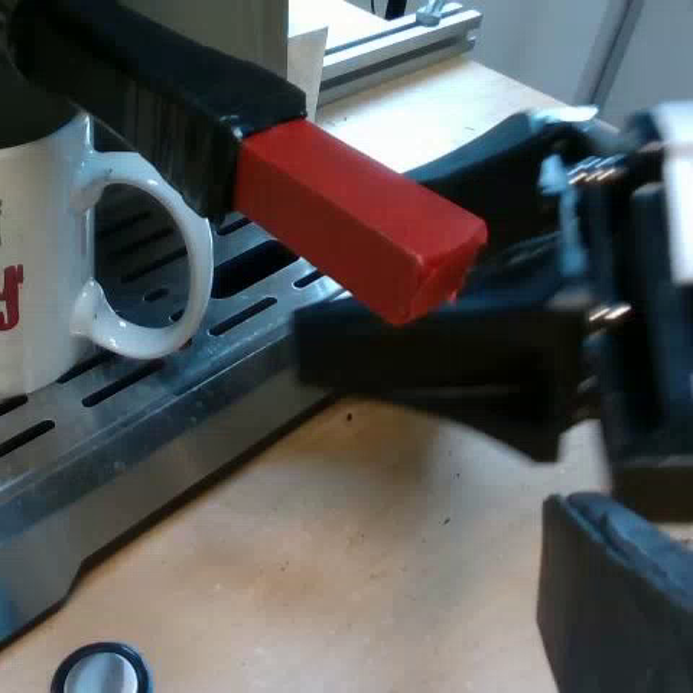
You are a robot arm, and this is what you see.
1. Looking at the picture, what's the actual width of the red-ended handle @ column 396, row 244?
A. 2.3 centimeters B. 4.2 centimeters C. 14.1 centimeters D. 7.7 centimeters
A.
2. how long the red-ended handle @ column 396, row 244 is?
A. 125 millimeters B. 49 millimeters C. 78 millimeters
B.
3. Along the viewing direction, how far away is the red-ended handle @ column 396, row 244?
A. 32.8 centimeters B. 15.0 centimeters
B.
